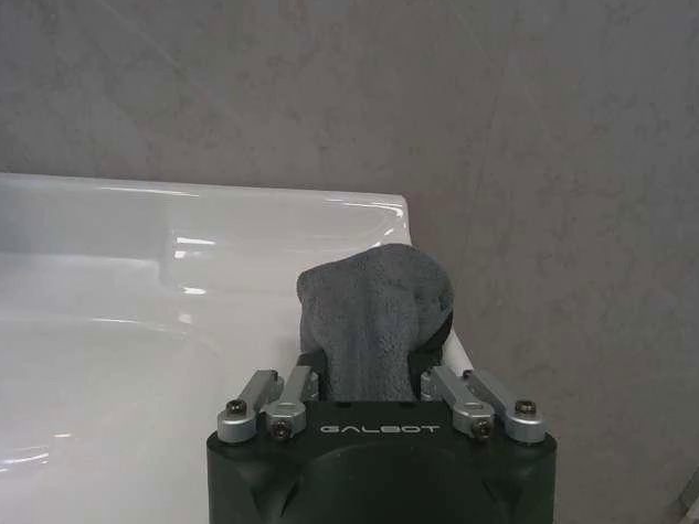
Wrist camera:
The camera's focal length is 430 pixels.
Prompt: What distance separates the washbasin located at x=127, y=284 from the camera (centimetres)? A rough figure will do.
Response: About 37 cm.

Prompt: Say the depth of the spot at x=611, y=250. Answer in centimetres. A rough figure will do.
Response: About 49 cm.

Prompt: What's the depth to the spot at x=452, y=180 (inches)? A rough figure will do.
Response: About 17 in.

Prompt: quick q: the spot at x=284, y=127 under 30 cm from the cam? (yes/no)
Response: No.

